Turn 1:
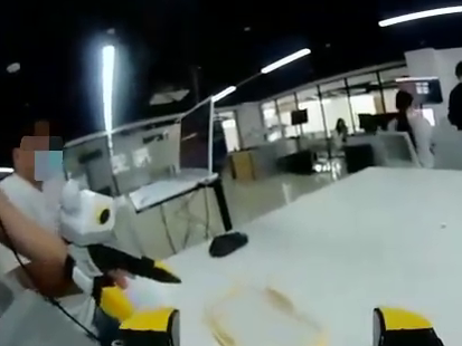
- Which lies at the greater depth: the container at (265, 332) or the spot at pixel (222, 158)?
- the spot at pixel (222, 158)
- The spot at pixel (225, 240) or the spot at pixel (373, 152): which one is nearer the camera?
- the spot at pixel (225, 240)
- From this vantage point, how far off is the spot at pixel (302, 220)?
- 0.6 m
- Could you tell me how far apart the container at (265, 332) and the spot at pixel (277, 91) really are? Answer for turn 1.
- 5.7 m
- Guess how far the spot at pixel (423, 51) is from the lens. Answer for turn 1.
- 3.4 m
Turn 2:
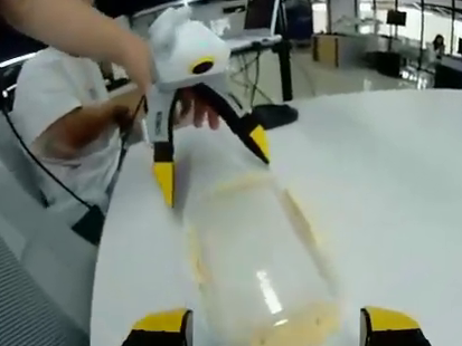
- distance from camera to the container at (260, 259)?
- 0.2 m
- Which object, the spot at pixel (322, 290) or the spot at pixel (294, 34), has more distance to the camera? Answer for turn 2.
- the spot at pixel (294, 34)
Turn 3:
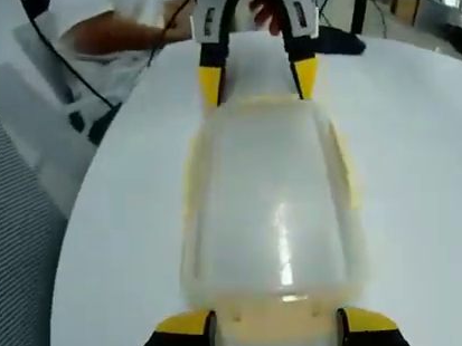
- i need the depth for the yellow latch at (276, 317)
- 0.1 m
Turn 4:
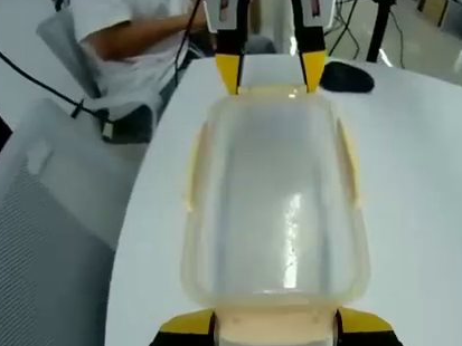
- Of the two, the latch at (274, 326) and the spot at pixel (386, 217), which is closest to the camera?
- the latch at (274, 326)
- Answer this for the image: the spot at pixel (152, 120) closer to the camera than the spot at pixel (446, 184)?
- no
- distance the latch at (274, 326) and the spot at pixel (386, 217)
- 0.2 m
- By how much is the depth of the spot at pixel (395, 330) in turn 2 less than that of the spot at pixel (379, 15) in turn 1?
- 2.8 m
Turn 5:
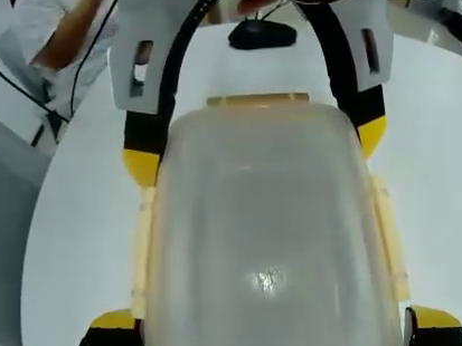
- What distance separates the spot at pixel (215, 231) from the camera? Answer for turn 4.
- 0.2 m
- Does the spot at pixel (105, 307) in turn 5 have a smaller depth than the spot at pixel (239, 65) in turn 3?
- yes
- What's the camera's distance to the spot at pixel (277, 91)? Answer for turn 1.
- 5.4 m
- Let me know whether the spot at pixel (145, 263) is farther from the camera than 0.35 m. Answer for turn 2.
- no
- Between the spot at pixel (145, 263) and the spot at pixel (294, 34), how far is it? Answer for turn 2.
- 5.6 m
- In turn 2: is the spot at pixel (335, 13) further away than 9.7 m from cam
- no
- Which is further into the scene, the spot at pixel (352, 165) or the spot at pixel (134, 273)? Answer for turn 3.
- the spot at pixel (352, 165)
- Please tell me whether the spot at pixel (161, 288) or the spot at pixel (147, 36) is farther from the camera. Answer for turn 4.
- the spot at pixel (147, 36)
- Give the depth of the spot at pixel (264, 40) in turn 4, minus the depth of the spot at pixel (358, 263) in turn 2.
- 0.7 m
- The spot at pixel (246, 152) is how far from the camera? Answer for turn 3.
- 0.2 m
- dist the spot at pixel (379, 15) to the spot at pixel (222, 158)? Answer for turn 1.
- 4.6 m
